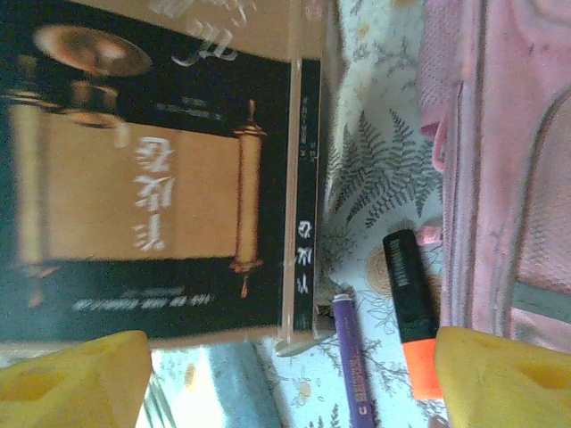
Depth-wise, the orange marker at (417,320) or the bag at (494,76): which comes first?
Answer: bag
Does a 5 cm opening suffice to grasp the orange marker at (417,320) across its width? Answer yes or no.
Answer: yes
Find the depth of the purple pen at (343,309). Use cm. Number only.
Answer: 26.6
